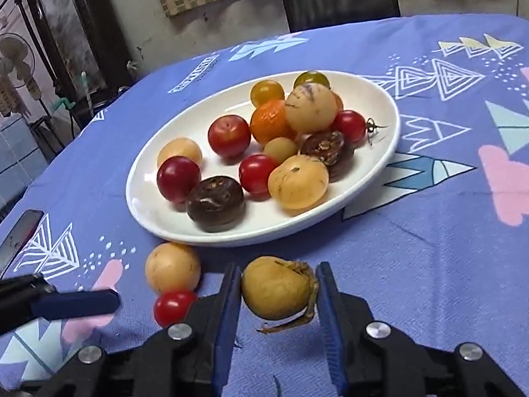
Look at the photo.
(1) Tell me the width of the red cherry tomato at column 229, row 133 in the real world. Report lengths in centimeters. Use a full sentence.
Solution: The span of the red cherry tomato at column 229, row 133 from edge to edge is 4.0cm.
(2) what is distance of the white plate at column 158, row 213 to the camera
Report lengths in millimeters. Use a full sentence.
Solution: Looking through the camera, the white plate at column 158, row 213 is about 248mm away.
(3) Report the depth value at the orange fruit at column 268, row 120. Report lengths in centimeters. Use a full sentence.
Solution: From the lens, the orange fruit at column 268, row 120 is about 26.4cm away.
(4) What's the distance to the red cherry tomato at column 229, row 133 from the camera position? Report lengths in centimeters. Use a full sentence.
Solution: The red cherry tomato at column 229, row 133 is at a depth of 27.2cm.
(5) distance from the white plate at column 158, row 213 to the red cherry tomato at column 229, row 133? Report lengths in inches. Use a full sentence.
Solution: In the real scene, the white plate at column 158, row 213 and the red cherry tomato at column 229, row 133 are separated by 3.7in, point to point.
